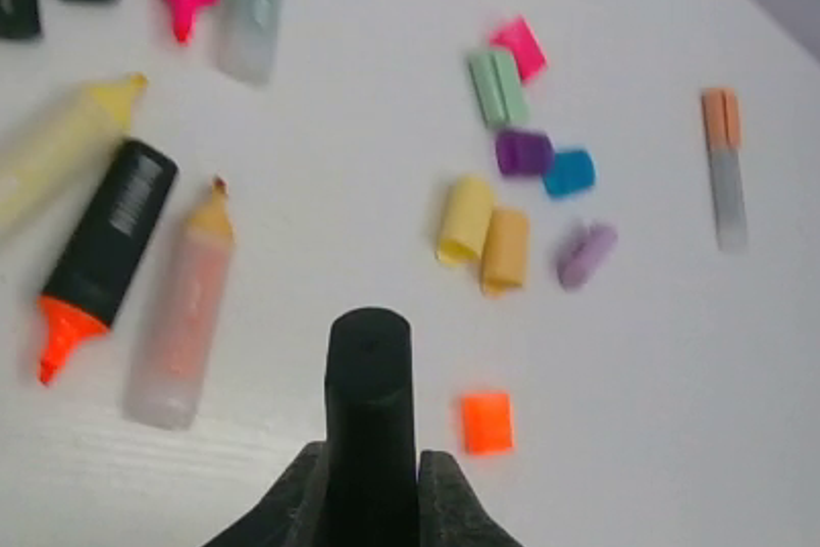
### the peach translucent pen seen at column 170, row 366 or the orange cap seen at column 486, row 411 nearer to camera
peach translucent pen

### Let's figure out how wide the peach translucent pen seen at column 170, row 366 is. [centimeters] Number only.
2.2

### Length of the peach translucent pen seen at column 170, row 366 (longest side)? [centimeters] Number only.
10.3

### I'm wondering how far the orange cap seen at column 486, row 411 is from the peach translucent pen seen at column 170, row 366. [centimeters] Number only.
16.3

